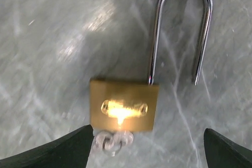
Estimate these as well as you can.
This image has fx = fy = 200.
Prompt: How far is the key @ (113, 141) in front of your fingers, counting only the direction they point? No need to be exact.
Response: around 2 cm

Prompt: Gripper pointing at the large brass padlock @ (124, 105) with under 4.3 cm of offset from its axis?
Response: yes

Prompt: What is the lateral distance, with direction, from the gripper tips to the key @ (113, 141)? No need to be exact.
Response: 4 cm left

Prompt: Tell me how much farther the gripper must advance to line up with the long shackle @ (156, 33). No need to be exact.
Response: around 6 cm

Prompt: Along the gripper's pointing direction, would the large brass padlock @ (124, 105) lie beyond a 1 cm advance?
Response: yes

